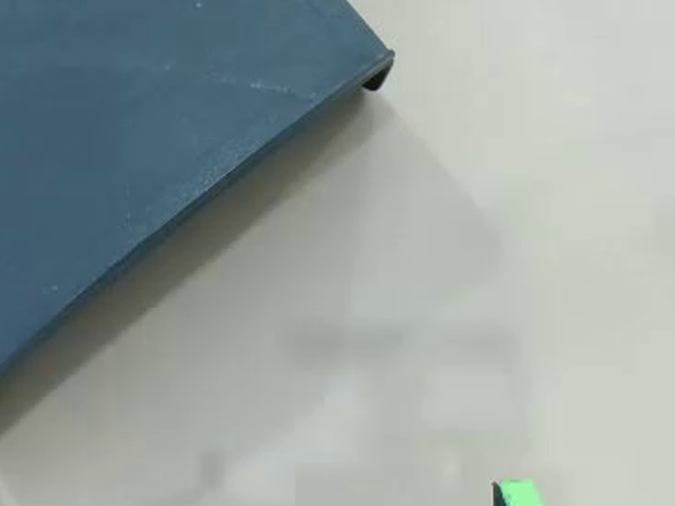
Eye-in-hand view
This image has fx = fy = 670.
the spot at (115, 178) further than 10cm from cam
Yes.
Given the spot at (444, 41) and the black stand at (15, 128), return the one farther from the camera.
The spot at (444, 41).
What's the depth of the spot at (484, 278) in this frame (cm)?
24.6cm.
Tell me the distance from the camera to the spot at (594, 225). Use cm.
24.6cm.
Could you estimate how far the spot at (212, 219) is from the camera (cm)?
26.1cm.
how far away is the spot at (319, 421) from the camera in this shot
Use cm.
24.1cm.
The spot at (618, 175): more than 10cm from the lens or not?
Yes.
